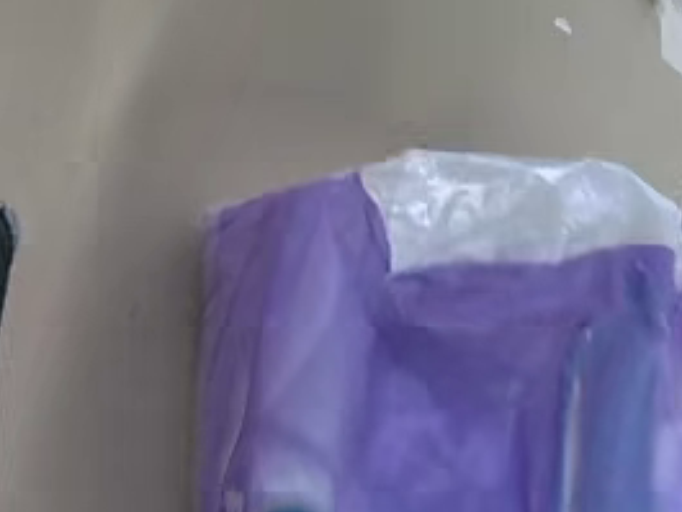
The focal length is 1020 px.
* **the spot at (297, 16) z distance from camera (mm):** 201
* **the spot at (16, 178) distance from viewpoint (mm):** 154
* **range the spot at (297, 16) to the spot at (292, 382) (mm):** 84
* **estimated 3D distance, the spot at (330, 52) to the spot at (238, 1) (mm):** 23
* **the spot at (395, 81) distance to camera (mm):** 216
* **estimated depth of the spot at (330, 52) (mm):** 205
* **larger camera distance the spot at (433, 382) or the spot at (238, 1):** spot at (238, 1)
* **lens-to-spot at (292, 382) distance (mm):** 148
